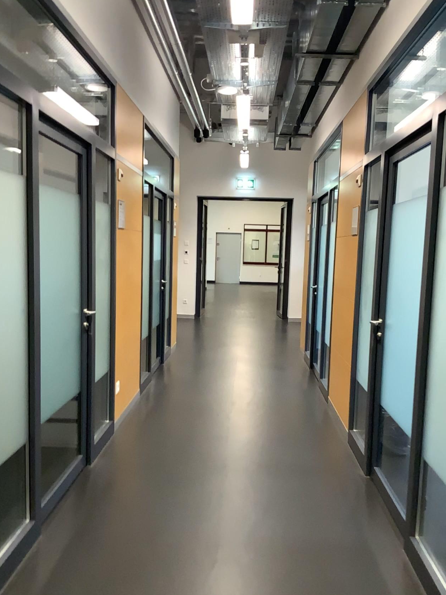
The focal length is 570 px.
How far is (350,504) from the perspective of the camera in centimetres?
323

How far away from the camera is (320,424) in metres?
4.69

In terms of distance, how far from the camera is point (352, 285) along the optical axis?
4301mm

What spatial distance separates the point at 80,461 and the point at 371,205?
8.26 feet

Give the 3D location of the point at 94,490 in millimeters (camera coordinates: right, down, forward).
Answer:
(-764, 1145, 3363)

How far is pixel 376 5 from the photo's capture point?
351 cm

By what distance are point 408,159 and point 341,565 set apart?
2.08m

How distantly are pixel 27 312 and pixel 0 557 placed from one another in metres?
1.03

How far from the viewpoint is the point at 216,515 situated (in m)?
3.07

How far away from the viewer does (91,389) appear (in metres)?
3.69

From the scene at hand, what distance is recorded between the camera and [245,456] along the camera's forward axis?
12.9 feet

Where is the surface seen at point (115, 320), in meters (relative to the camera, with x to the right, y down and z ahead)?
(-0.83, 0.17, 4.39)

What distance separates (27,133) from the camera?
248cm

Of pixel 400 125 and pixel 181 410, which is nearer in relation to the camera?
pixel 400 125

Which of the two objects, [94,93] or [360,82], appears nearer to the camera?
[94,93]

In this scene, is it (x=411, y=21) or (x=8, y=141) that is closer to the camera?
(x=8, y=141)

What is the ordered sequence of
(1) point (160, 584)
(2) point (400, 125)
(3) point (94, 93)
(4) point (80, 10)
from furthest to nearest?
(3) point (94, 93) > (4) point (80, 10) > (2) point (400, 125) > (1) point (160, 584)

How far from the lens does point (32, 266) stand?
8.28 feet

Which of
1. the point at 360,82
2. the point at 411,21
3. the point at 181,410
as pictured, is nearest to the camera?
the point at 411,21

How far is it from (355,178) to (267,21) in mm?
1490

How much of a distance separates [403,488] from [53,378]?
191 cm

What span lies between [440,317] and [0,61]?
2095mm

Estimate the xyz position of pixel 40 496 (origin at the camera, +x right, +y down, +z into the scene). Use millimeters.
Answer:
(-915, 997, 2851)
